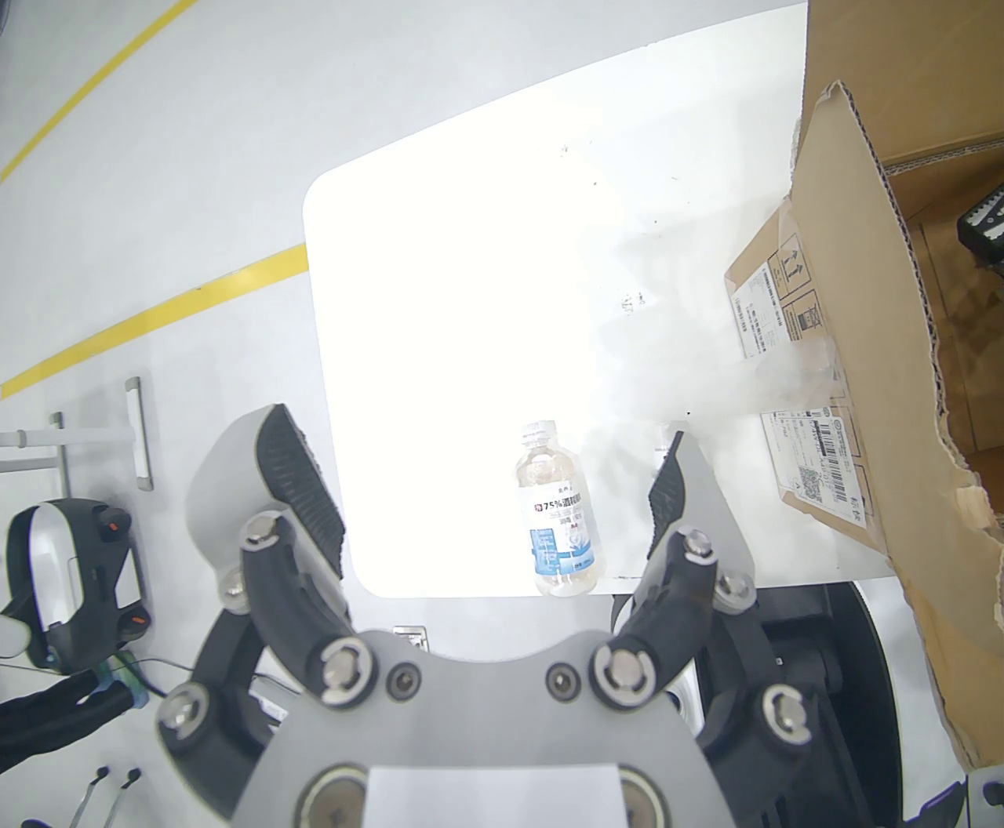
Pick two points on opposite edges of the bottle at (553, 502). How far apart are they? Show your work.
Actual size ≈ 17.9 cm
Edge pixels: (535, 421), (575, 595)
Apparent size = √((575 - 535)² + (595 - 421)²) = 179 px
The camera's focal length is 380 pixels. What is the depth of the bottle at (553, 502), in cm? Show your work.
Depth = focal length × actual size / apparent size = 380 × 17.9 / 179 = 38.0 cm
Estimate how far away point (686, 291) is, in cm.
38.6
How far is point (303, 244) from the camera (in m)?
1.305
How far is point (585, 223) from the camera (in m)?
0.415
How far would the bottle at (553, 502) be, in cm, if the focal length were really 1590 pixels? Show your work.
Depth = focal length × actual size / apparent size = 1590 × 17.9 / 179 = 159.0 cm
